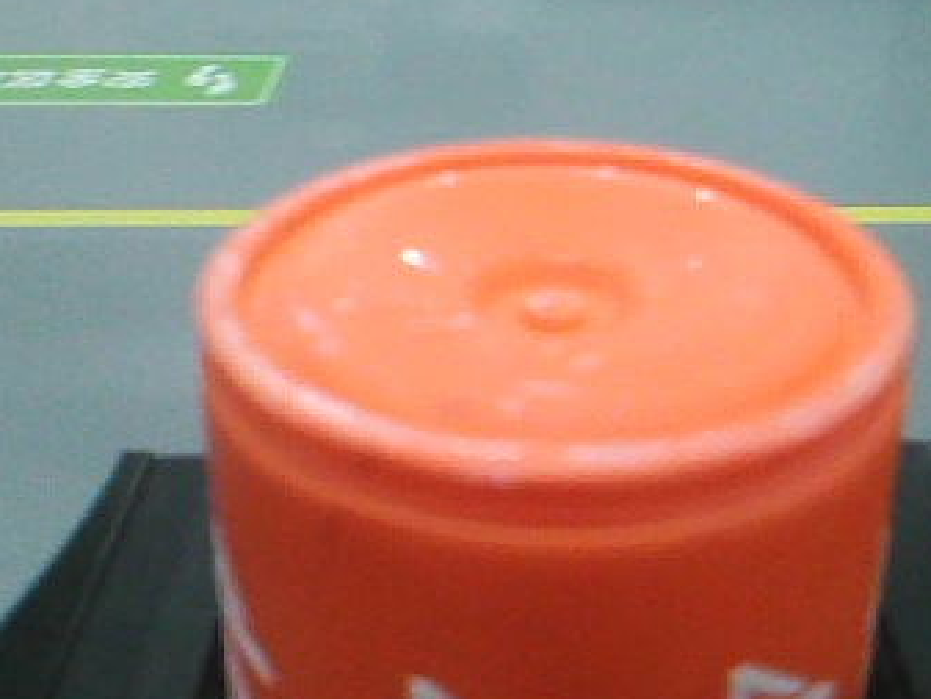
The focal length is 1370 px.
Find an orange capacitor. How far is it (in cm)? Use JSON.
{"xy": [553, 460], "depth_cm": 7.1}
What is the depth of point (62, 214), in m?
2.308
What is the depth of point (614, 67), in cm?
291.9
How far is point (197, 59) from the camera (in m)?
2.977
